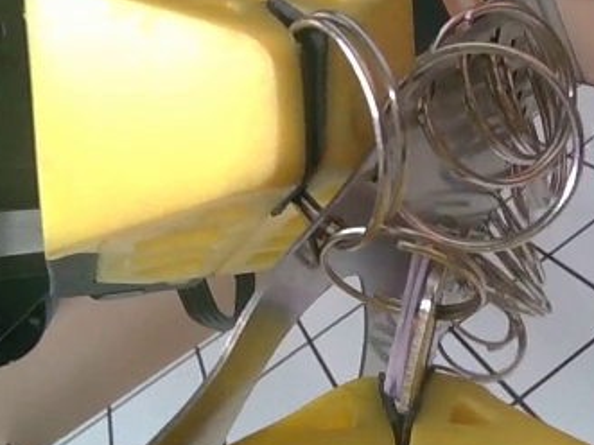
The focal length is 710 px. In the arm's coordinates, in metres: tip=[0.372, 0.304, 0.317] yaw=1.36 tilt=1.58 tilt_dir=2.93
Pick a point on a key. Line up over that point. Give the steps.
Key: at (408, 325)
Spot straight below the gripper: (404, 423)
Gap right in the picture ≈ 0.007 m
Gap up in the picture ≈ 0.000 m
Picture right, in the arm's axes = (cos(yaw), sin(yaw)) = (cos(1.36), sin(1.36)) = (0.209, 0.978)
Picture up, in the arm's axes = (-sin(yaw), cos(yaw)) = (-0.978, 0.209)
Move = gap right · picture right + gap up · picture up = 0.007 · (0.209, 0.978) + 0.000 · (-0.978, 0.209) = (0.001, 0.007) m
New position = tip + move = (0.372, 0.304) + (0.001, 0.007) = (0.373, 0.311) m
Length of the move = √(0.001² + 0.007²) = 0.007 m
Lined up to begin with (within 0.02 m)? 0.007 < 0.02, so yes
